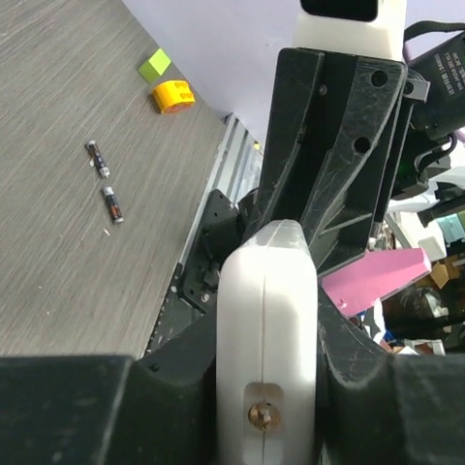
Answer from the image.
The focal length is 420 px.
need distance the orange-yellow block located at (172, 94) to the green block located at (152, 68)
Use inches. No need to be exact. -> Around 2 in, point to point.
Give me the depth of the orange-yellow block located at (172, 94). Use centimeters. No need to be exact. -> The depth is 58 cm.
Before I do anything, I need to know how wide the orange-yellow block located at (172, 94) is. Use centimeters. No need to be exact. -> Roughly 5 cm.
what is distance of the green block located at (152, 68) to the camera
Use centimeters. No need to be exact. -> It's 59 cm away.
